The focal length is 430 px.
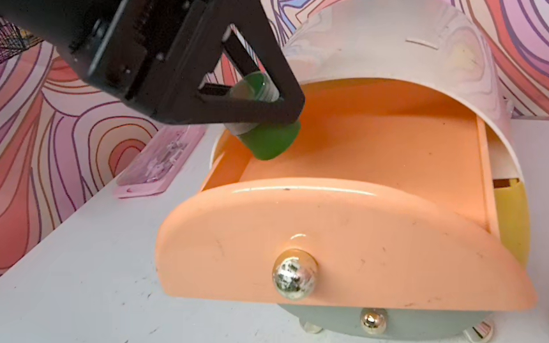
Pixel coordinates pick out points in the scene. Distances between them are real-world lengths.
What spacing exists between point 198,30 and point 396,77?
126 millimetres

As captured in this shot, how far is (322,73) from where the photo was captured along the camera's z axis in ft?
0.915

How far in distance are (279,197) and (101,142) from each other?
77.5 cm

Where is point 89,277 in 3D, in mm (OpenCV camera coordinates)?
(-254, 138, 635)

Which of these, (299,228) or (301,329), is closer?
(299,228)

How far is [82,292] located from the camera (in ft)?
2.022

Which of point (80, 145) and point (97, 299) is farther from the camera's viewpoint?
point (80, 145)

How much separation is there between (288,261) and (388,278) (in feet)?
0.161

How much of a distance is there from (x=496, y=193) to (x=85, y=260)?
23.53 inches

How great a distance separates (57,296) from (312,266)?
533 mm

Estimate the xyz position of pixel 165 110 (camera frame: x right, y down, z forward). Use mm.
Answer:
(-44, -24, 185)

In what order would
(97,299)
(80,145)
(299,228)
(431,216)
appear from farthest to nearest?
(80,145) > (97,299) > (299,228) > (431,216)

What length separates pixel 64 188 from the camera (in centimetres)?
83.8

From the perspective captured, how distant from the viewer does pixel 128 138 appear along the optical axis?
0.939 metres

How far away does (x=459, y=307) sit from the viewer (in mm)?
201

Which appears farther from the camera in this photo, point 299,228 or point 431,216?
point 299,228

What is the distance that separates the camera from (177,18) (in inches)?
7.17

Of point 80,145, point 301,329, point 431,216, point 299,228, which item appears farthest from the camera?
point 80,145

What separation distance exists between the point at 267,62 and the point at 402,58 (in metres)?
0.107

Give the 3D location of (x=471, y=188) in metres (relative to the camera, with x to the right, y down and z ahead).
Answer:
(0.120, 0.010, 0.249)

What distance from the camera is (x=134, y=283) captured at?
590 mm

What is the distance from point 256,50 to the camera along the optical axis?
205 millimetres

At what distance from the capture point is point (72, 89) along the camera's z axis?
83.5 cm
